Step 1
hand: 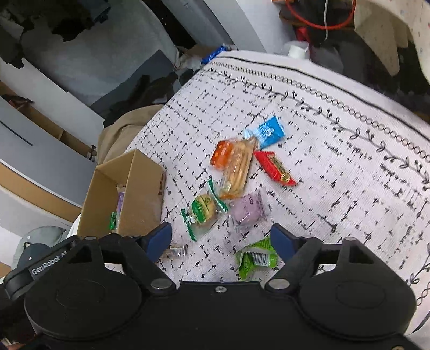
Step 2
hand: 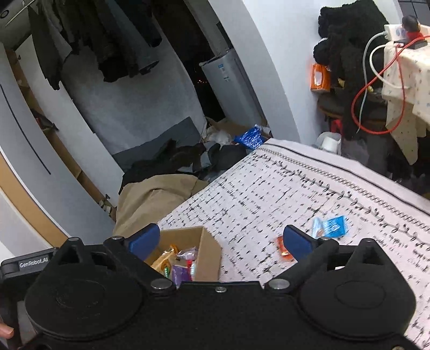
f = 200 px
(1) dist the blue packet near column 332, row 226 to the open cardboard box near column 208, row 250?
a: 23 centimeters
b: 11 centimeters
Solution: a
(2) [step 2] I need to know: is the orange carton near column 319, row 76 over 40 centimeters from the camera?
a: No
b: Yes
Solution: b
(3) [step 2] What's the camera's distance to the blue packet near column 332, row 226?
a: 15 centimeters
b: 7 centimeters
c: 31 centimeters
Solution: c
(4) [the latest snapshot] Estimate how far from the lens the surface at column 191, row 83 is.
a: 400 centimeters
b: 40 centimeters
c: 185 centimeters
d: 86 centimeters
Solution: c
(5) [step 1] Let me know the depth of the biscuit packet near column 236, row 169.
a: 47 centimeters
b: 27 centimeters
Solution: b
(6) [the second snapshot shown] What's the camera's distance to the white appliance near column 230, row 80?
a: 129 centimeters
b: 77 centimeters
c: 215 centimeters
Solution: a
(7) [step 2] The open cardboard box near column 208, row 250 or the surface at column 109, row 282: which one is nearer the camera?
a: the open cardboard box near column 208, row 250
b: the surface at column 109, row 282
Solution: b
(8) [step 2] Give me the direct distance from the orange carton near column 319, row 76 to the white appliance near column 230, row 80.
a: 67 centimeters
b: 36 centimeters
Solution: a
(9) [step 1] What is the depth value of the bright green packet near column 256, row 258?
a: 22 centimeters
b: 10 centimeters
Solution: a
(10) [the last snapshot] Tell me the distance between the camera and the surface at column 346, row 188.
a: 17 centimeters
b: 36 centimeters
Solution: b
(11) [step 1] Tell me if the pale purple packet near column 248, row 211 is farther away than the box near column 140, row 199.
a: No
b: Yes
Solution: a
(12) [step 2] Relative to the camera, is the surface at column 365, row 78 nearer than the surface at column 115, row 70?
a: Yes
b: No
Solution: a
